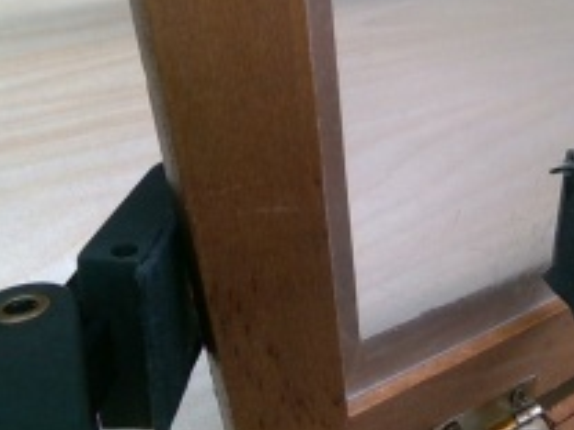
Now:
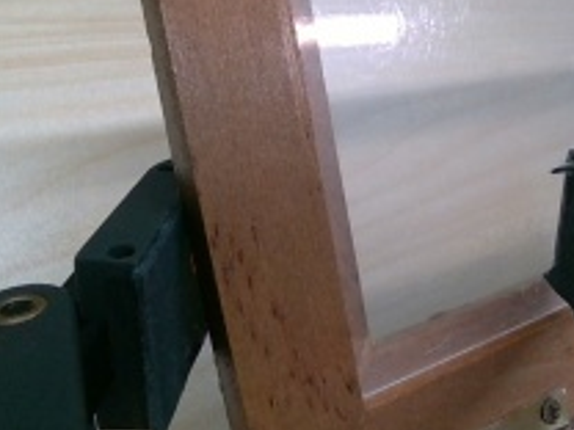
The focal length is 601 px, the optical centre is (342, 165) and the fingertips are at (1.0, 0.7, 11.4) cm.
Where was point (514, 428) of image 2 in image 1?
[483, 413]
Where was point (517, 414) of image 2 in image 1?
[488, 401]
